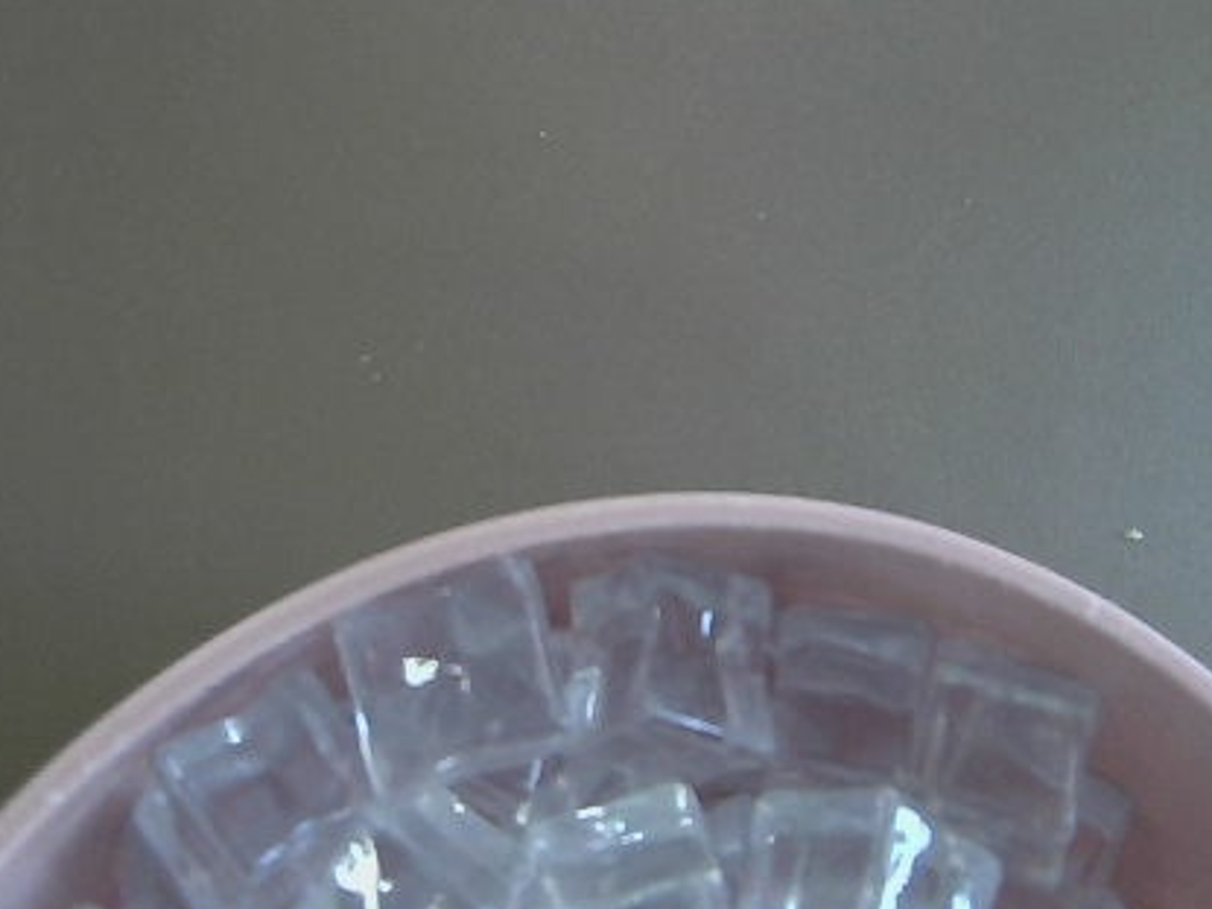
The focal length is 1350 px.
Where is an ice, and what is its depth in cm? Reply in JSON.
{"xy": [448, 670], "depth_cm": 17.0}
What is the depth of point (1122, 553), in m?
0.264
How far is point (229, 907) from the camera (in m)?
0.170
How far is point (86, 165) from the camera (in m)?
0.238
